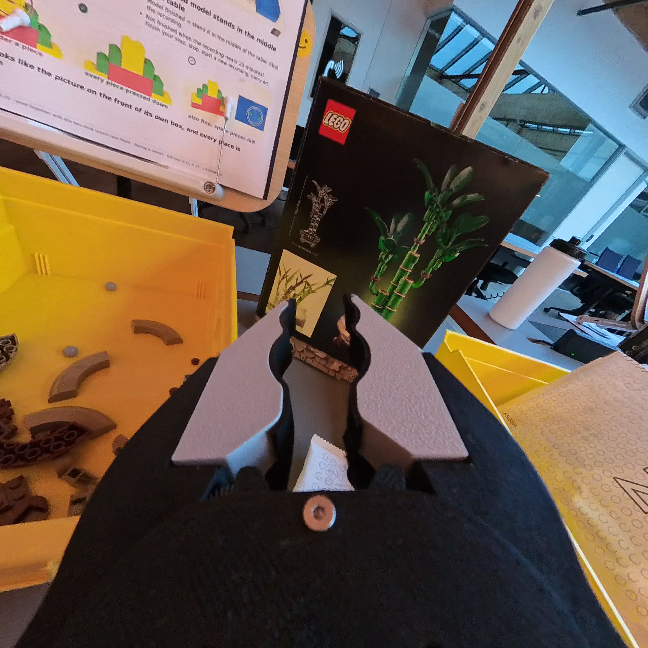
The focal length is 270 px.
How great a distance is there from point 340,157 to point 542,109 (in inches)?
217.20

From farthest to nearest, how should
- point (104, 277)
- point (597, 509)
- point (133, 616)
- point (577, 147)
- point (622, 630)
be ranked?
point (577, 147) → point (104, 277) → point (597, 509) → point (622, 630) → point (133, 616)

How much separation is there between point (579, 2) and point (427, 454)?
5525mm

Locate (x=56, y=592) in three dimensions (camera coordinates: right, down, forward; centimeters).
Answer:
(-4.4, 4.4, 4.4)

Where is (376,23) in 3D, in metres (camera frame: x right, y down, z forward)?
(0.627, -3.617, 3.268)

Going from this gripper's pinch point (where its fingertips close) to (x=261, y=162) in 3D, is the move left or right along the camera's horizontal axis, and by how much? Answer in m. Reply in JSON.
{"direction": "left", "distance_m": 0.070}

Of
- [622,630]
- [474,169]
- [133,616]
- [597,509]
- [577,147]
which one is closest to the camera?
[133,616]

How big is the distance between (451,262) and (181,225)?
0.946 feet

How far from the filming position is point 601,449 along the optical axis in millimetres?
261

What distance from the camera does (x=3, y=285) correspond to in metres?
0.259

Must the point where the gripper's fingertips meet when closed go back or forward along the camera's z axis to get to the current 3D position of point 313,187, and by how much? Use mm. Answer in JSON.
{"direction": "forward", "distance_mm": 98}

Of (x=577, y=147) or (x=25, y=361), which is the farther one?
(x=577, y=147)

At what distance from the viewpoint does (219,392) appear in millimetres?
80

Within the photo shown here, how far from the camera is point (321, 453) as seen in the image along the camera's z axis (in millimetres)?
238

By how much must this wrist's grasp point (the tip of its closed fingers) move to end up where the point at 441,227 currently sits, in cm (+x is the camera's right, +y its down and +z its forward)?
(10.2, -7.0, 8.0)

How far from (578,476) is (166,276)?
48.7 cm

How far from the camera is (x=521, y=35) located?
212.5 centimetres

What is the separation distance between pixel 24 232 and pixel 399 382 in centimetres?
38.9

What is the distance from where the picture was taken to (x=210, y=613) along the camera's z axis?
4.0 centimetres

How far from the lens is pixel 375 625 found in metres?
0.038

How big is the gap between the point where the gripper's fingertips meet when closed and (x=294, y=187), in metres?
0.158

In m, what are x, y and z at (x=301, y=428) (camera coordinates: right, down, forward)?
(-0.021, 0.102, 0.264)

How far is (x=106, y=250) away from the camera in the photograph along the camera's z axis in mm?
301

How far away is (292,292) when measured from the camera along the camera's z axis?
12.01 inches

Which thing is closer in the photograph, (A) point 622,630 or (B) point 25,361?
(A) point 622,630

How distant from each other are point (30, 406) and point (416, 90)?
4.759 meters

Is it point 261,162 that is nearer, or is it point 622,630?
point 622,630
